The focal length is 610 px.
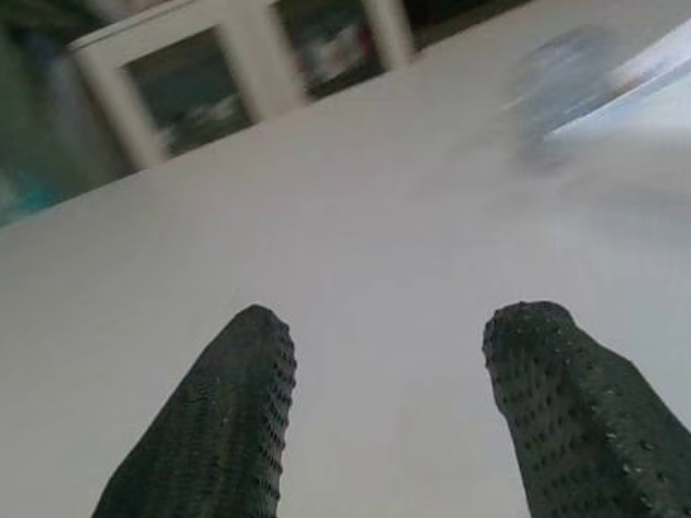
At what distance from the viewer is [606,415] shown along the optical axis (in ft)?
0.218

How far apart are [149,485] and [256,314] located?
3.7cm

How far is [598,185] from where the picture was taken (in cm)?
27.6

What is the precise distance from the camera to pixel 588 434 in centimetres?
6.8

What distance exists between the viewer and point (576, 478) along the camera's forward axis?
70 mm

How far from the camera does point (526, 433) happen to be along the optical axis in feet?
0.284

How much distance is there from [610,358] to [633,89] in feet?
0.977

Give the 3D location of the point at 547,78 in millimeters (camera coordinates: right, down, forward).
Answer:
(117, -104, 358)

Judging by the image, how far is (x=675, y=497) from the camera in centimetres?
5.8

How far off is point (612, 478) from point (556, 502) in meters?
0.014

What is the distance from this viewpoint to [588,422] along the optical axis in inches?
2.68

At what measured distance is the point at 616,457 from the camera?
0.062m

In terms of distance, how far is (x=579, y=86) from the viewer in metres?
0.348

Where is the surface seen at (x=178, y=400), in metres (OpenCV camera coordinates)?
(-0.020, 0.017, 0.072)

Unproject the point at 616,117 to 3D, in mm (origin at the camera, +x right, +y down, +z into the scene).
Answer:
(139, -72, 314)
